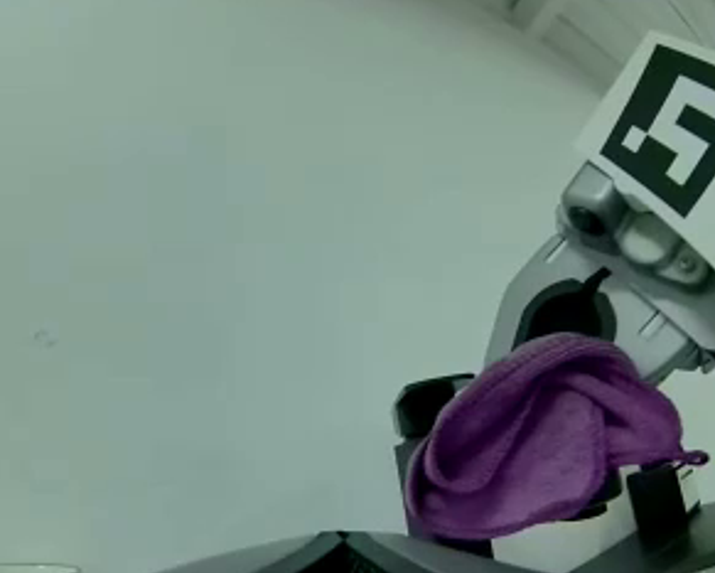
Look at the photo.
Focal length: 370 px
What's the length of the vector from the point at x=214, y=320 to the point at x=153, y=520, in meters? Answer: 0.154 m
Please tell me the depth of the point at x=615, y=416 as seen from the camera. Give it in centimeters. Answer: 12.0 cm
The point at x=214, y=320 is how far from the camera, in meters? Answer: 0.283 m
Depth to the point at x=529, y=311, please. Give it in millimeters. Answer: 185 mm
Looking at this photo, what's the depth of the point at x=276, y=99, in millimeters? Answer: 488 mm
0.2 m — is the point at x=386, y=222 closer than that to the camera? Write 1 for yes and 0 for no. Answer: 0
